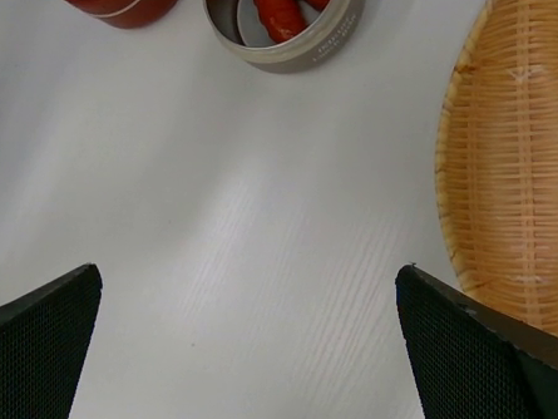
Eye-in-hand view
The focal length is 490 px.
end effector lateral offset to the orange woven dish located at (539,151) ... 18.2 centimeters to the right.
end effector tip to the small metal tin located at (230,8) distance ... 30.2 centimeters.
